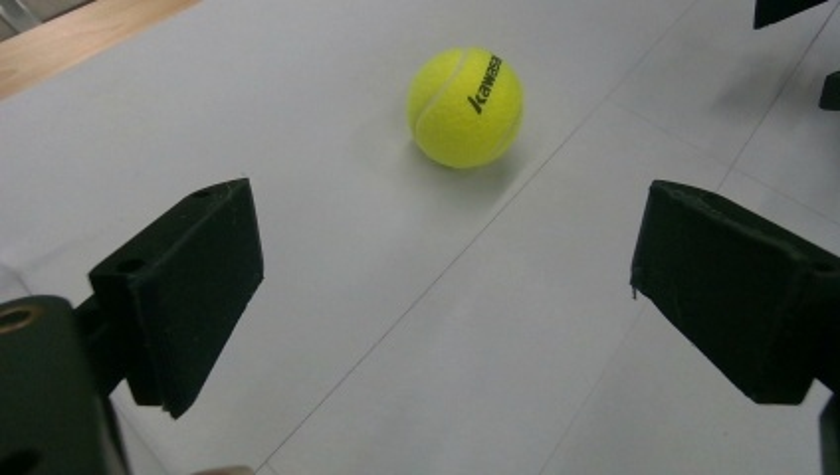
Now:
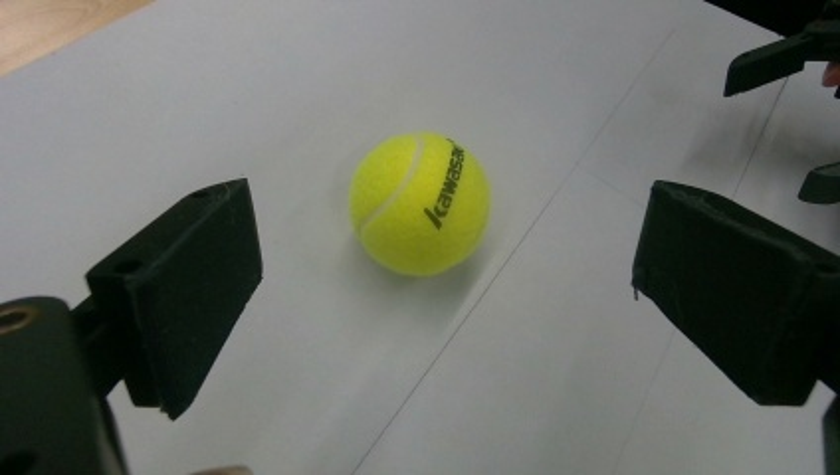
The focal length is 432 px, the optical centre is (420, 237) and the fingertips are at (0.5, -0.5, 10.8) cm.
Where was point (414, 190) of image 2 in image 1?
[460, 83]
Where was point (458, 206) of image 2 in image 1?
[496, 96]
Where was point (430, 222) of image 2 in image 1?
[473, 108]
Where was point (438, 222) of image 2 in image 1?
[479, 108]
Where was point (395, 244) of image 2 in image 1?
[443, 128]
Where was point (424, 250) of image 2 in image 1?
[468, 133]
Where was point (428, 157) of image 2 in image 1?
[472, 58]
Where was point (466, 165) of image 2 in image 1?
[503, 67]
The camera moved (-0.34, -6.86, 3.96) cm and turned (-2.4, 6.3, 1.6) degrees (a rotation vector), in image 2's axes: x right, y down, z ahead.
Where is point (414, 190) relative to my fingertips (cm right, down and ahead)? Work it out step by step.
Match in image 1: (460, 83)
Lens distortion: small
Without the rotation = (460, 83) rotated by (2.4, -6.3, -1.6) degrees = (408, 62)
Shift in y = 62 - 190 = -128 px
Pixels from centre = 62 - 237 = -175 px
Depth = (focal length · move down - pixels from centre · move ahead) / shift = (432 · (-6.86) - (-175) · 3.96) / (-128) = (-2963.52 - (-693)) / (-128) = -2270.52 / (-128) = 17.7 cm
Right of the camera = (x - centre x) · depth / focal length = (414 - 420) · 17.7 / 432 = -0.2 cm
Down from the camera = (y - centre y) · depth / focal length = (190 - 237) · 17.7 / 432 = -1.9 cm
From the fingertips = (right, down, depth) - fingertips = (-0.2, -1.9, 17.7) - (0.5, -0.5, 10.8) = (-0.7, -1.4, 6.9) cm
Between the fingers? no
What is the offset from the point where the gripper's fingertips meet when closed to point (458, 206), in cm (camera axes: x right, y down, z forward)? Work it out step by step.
Match in image 1: (496, 96)
Lens distortion: small
Without the rotation = (496, 96) rotated by (2.4, -6.3, -1.6) degrees = (444, 76)
Shift in y = 76 - 206 = -130 px
Pixels from centre = 76 - 237 = -161 px
Depth = (focal length · move down - pixels from centre · move ahead) / shift = (432 · (-6.86) - (-161) · 3.96) / (-130) = (-2963.52 - (-637.56)) / (-130) = -2325.96 / (-130) = 17.9 cm
Right of the camera = (x - centre x) · depth / focal length = (458 - 420) · 17.9 / 432 = 1.6 cm
Down from the camera = (y - centre y) · depth / focal length = (206 - 237) · 17.9 / 432 = -1.3 cm
From the fingertips = (right, down, depth) - fingertips = (1.6, -1.3, 17.9) - (0.5, -0.5, 10.8) = (1.1, -0.8, 7.1) cm
Between the fingers? no
